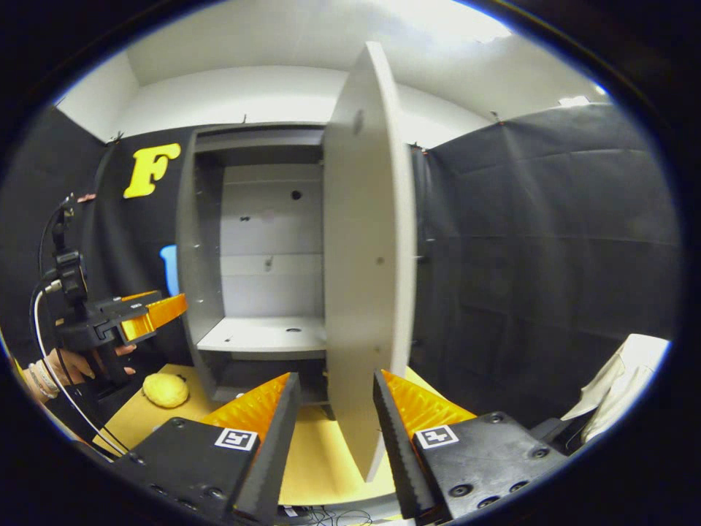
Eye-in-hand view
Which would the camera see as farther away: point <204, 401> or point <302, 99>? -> Point <302, 99>
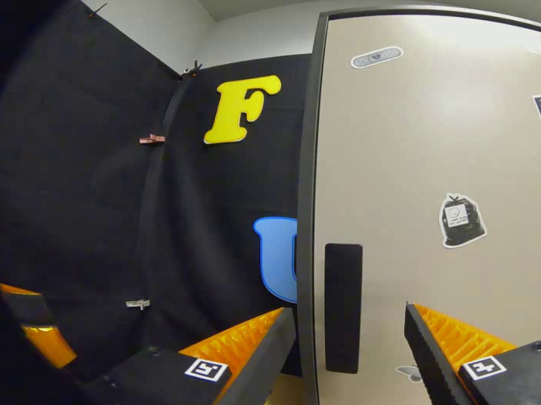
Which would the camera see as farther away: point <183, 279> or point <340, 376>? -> Point <183, 279>
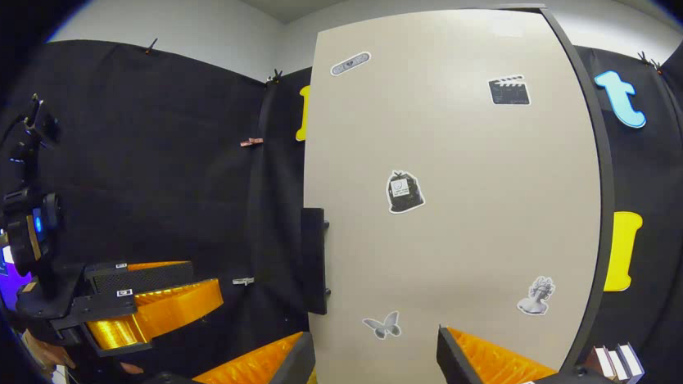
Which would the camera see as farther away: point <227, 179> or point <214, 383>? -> Point <227, 179>
